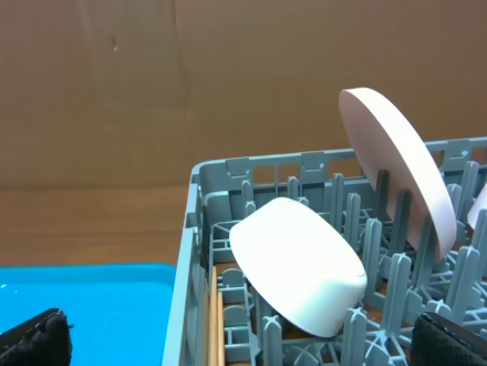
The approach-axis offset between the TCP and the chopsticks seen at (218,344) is 14.0 cm.
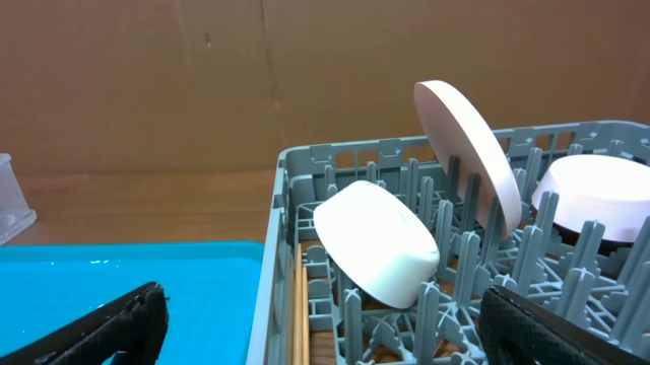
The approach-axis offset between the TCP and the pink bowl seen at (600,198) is 20.6 cm.
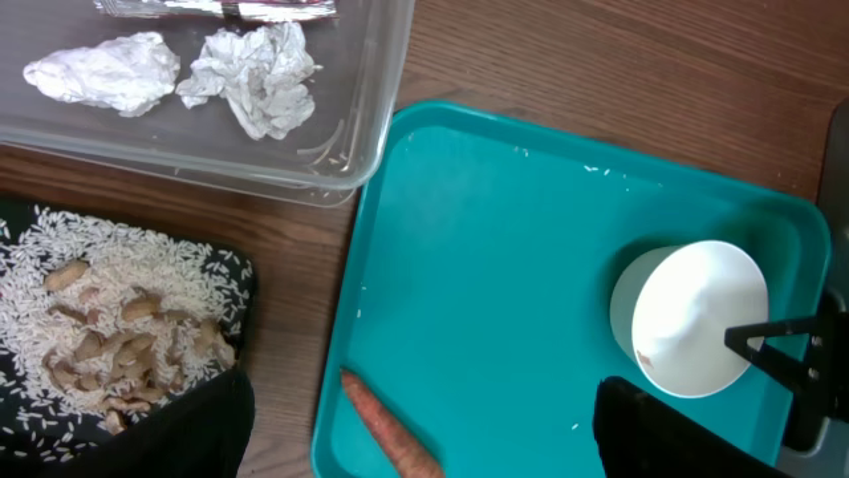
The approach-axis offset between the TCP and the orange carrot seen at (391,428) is 14.7 cm.
